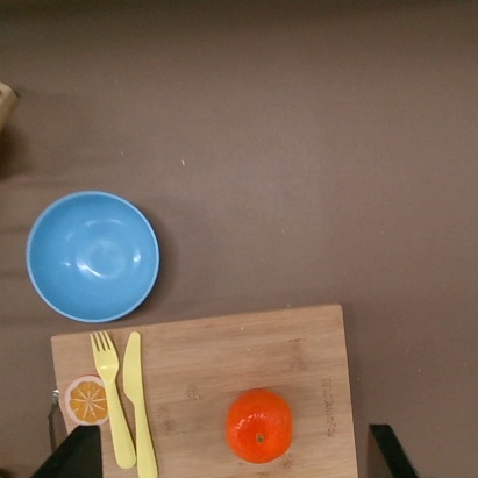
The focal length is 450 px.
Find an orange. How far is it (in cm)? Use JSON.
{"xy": [258, 419], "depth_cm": 46.1}
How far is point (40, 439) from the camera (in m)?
0.519
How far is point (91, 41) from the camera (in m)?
0.505
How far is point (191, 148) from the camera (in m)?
0.515
